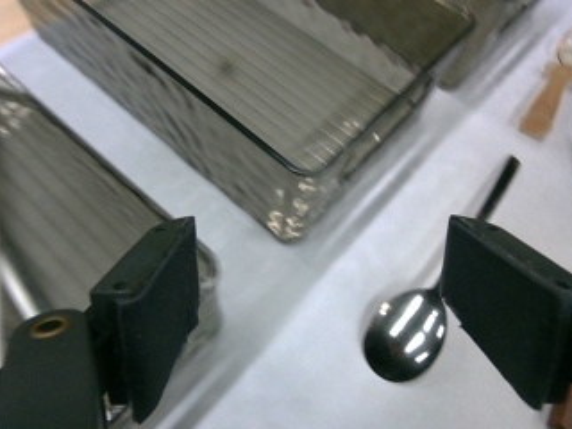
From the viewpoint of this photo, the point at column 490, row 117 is 288 mm away.
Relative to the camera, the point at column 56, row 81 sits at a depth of 270 mm.
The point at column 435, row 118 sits 282 mm from the camera.
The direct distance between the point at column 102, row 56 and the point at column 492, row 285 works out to 233 mm.
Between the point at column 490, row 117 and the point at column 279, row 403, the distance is 249 mm.
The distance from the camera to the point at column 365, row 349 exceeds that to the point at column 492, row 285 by 121 mm.
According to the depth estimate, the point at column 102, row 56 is 224 mm from the camera.
